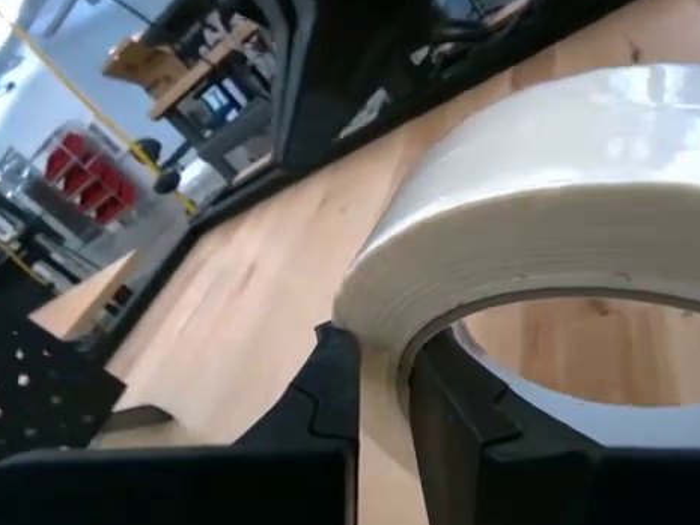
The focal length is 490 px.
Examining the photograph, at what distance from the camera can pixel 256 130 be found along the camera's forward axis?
7.934ft

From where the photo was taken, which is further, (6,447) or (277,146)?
(6,447)

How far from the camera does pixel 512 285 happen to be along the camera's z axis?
0.077 meters

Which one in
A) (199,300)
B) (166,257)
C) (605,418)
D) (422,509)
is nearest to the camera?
(605,418)

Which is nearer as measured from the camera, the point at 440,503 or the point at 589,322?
the point at 440,503

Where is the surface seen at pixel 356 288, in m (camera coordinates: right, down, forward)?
(0.001, 0.005, 0.088)

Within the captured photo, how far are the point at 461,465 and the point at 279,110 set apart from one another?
6.15 inches

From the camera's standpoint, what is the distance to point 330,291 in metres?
0.332

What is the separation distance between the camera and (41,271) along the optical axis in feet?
8.405

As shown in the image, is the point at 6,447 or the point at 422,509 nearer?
the point at 422,509

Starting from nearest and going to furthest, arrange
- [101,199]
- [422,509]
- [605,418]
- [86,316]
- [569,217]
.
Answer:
[569,217], [605,418], [422,509], [86,316], [101,199]

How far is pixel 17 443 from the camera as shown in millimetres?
293

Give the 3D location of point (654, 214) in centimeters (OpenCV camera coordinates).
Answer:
(3.9, -0.6, 6.3)

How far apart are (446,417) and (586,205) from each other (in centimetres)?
3.6

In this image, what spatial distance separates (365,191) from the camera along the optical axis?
16.56 inches

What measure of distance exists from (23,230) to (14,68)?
1.696 m

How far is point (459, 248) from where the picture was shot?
0.076 meters

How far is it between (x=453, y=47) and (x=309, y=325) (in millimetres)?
305

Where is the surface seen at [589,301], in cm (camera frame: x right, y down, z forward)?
(9.4, 1.5, 19.1)

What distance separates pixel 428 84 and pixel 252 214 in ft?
0.875

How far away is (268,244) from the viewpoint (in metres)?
0.482

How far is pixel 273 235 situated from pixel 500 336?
1.066 feet

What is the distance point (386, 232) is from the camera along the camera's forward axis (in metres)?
0.081
